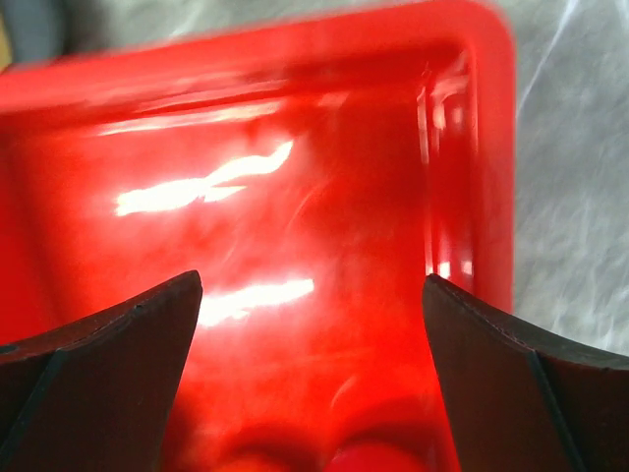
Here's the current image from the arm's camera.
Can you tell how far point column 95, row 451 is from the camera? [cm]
Roughly 8.4 cm from the viewpoint.
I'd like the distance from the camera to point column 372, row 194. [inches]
Around 8.1 in.
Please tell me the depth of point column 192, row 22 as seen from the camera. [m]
Approximately 0.194 m.
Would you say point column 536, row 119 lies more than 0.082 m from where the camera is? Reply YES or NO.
YES.
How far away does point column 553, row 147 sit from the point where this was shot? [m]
Looks like 0.191 m.
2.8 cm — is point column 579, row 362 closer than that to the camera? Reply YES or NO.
NO.
